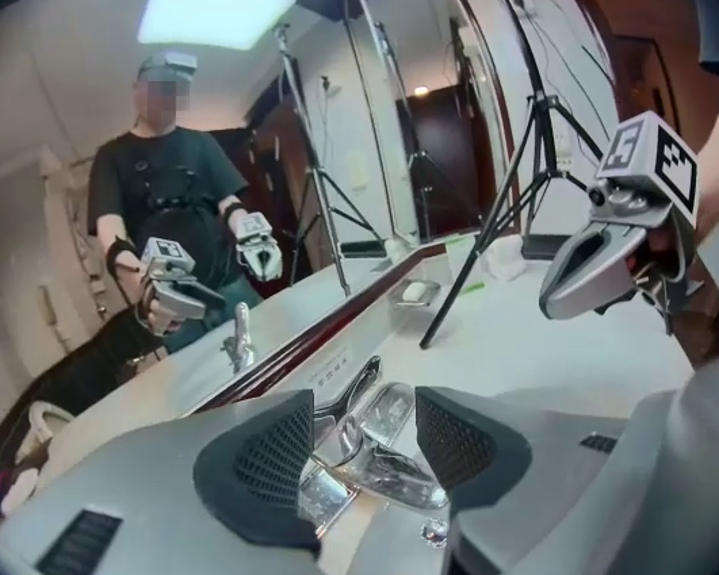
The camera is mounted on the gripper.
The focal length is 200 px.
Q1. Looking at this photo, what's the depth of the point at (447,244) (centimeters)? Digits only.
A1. 50.2

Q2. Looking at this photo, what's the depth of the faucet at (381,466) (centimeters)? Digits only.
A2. 14.8

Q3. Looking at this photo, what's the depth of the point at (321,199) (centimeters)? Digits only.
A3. 55.5

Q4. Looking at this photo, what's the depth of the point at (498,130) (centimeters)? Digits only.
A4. 47.4

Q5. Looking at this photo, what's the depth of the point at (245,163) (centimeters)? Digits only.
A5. 132.2

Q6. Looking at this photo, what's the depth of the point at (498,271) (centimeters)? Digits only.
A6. 52.4

